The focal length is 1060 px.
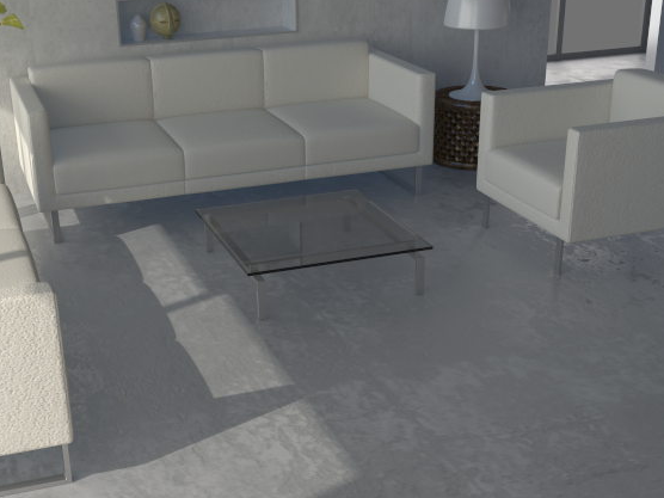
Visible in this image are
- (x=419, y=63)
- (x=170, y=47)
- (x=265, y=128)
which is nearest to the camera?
(x=265, y=128)

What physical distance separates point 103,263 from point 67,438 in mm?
1731

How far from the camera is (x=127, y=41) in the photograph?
17.7 feet

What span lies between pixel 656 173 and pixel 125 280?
211 cm

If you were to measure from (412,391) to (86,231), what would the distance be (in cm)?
205

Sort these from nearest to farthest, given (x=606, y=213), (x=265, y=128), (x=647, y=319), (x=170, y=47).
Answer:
(x=647, y=319)
(x=606, y=213)
(x=265, y=128)
(x=170, y=47)

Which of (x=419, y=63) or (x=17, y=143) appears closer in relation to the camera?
(x=17, y=143)

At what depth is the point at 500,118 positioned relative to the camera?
181 inches

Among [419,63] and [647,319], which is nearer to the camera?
[647,319]

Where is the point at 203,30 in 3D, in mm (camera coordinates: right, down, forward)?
(-677, -1146, 5610)

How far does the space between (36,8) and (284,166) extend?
1.43 m

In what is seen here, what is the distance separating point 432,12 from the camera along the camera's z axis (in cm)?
581

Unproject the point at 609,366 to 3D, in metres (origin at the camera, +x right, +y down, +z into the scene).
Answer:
(0.91, 0.39, 3.51)

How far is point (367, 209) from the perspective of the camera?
14.5ft

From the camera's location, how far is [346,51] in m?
5.45

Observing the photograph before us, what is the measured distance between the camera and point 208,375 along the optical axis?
136 inches

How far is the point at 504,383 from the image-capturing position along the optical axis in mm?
3390

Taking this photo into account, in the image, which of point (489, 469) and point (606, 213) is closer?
point (489, 469)

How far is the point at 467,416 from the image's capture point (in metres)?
3.20

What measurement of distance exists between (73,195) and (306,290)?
119cm

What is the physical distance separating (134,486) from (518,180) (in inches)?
87.1

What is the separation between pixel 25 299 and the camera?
2.58m

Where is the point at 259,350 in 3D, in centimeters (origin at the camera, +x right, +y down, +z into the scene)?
(-25, 35, 362)
